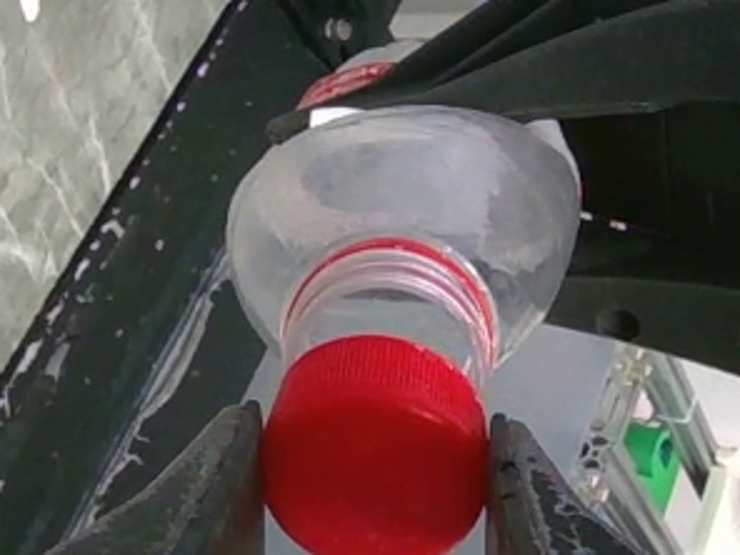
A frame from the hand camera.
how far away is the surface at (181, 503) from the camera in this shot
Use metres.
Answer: 0.11
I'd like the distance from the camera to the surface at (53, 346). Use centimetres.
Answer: 43
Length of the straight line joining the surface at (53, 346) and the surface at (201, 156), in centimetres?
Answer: 11
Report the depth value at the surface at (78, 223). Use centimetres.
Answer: 43
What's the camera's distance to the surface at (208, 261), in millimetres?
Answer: 493
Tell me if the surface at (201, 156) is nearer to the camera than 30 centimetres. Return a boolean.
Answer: false
